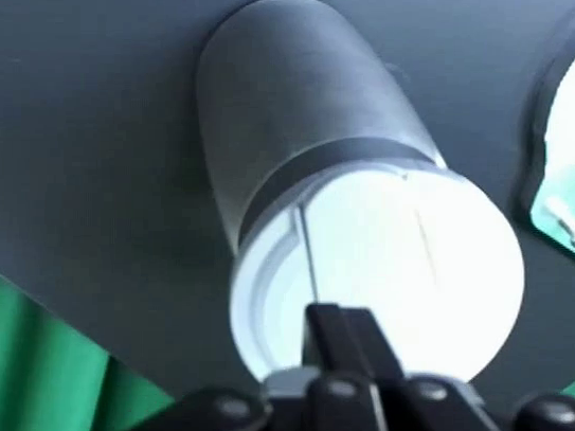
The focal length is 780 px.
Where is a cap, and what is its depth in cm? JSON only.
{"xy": [410, 251], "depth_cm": 21.2}
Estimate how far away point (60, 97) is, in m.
0.438
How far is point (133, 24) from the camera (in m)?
0.419
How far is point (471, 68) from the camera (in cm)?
43.7
